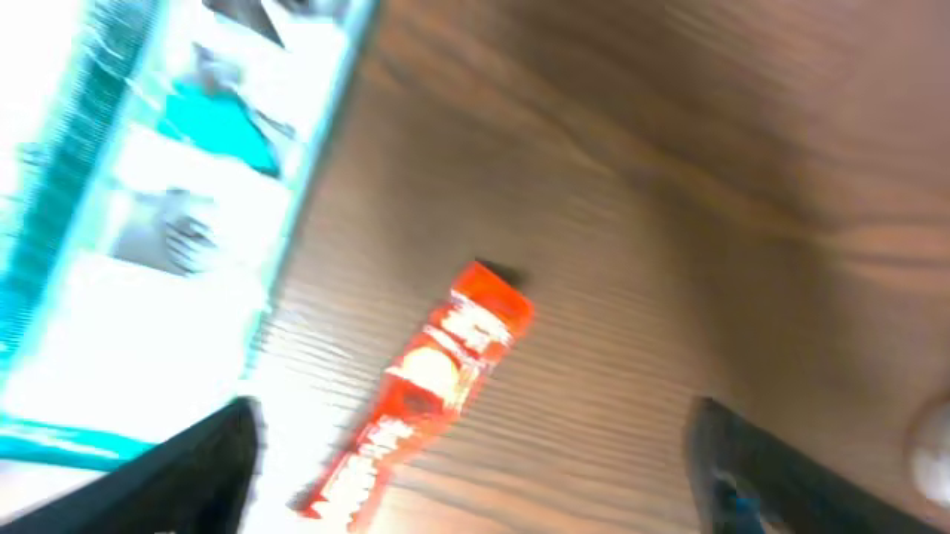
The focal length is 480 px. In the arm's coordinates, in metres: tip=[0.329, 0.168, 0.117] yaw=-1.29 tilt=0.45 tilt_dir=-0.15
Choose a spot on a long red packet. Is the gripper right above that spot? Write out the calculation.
Long red packet: pixel (477, 324)
Where the gripper would land: (417, 335)
Offset right in the picture ≈ 0.027 m
Offset up in the picture ≈ 0.005 m
Picture right, in the arm's axes = (cos(yaw), sin(yaw)) = (cos(-1.29), sin(-1.29)) = (0.277, -0.961)
Picture up, in the arm's axes = (-sin(yaw), cos(yaw)) = (0.961, 0.277)
Move = offset right × picture right + offset up × picture up = 0.027 × (0.277, -0.961) + 0.005 × (0.961, 0.277) = (0.012, -0.025) m
Goal = tip + move = (0.329, 0.168) + (0.012, -0.025) = (0.341, 0.143) m
Length of the move = √(0.012² + (-0.025)²) = 0.028 m
Lined up (within 0.02 m)? 0.028 ≥ 0.02, so no
